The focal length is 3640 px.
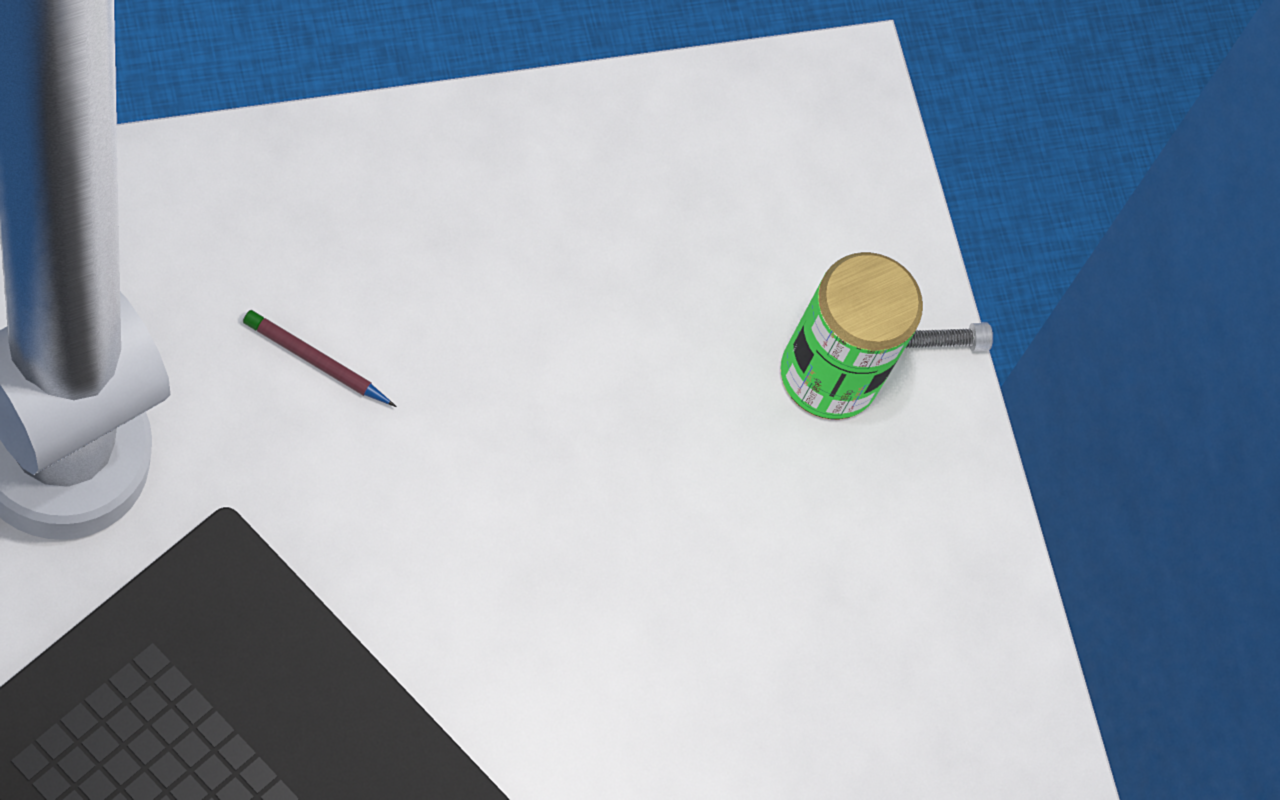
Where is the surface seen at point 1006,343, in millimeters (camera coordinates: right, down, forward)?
(343, -53, 3407)

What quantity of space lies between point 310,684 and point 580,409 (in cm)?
25.7

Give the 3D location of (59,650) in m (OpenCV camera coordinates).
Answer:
(-0.347, 0.150, 2.179)

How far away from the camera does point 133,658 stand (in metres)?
2.185

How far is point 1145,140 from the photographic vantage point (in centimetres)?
351.7

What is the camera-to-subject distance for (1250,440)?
2745 mm

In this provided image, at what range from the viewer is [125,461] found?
2208 mm

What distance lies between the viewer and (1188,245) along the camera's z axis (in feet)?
9.191

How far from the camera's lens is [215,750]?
2.172 meters

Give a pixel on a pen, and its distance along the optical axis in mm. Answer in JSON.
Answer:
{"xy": [314, 356], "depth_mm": 2283}

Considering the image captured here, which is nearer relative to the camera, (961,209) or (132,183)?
(132,183)

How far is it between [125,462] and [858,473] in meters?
0.467

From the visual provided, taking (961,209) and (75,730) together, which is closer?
(75,730)

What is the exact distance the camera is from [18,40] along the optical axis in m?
1.746

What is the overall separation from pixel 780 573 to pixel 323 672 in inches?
11.76

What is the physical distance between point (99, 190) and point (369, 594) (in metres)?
0.432

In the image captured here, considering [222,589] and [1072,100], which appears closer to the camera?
[222,589]

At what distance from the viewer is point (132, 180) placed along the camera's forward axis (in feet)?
7.606

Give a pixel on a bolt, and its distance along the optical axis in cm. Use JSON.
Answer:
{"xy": [955, 337], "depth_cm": 236.1}
